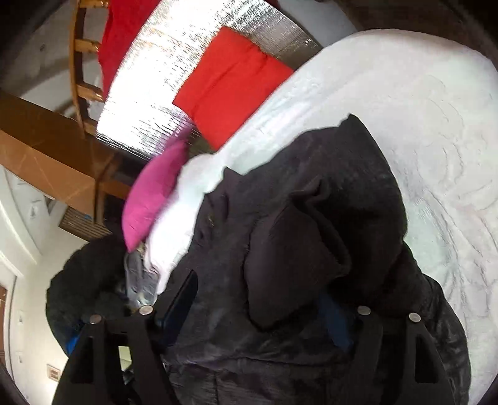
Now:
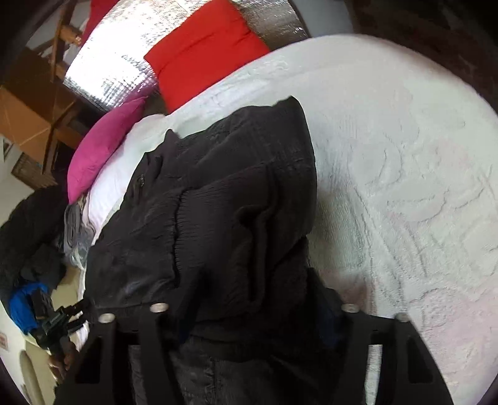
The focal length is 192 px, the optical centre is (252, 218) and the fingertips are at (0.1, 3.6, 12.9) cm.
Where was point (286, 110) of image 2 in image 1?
[351, 128]
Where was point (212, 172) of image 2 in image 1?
[293, 202]
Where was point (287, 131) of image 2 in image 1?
[356, 149]
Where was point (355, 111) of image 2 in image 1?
[405, 115]
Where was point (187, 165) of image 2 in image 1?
[260, 200]
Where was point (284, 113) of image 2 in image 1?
[350, 131]
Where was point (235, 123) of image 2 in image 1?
[300, 149]
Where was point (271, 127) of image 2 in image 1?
[342, 147]
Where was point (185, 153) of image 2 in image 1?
[253, 188]
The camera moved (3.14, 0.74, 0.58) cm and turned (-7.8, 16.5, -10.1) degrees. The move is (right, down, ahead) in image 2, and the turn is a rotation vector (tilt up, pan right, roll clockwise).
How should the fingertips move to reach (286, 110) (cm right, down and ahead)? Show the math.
Match in image 1: (351, 128)
Lens distortion: too large to triangulate
Depth ≈ 14.2 cm
Right of the camera ≈ 2.9 cm
Down from the camera ≈ -9.1 cm
From the fingertips = (right, down, depth) - fingertips = (2.9, -9.1, 14.2) - (0.1, 3.6, 12.9) = (2.8, -12.7, 1.3) cm
Between the fingers? no
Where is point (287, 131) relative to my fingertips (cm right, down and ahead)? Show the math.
Match in image 1: (356, 149)
Lens distortion: too large to triangulate
Depth ≈ 13.6 cm
Right of the camera ≈ 2.7 cm
Down from the camera ≈ -6.7 cm
From the fingertips = (right, down, depth) - fingertips = (2.7, -6.7, 13.6) - (0.1, 3.6, 12.9) = (2.6, -10.3, 0.7) cm
Between the fingers? no
